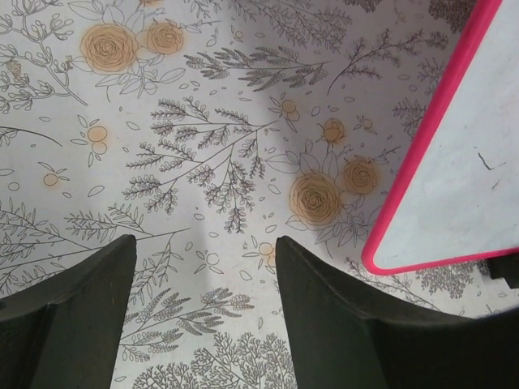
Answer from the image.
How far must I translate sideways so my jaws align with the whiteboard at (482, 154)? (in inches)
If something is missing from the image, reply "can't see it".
right 5.2
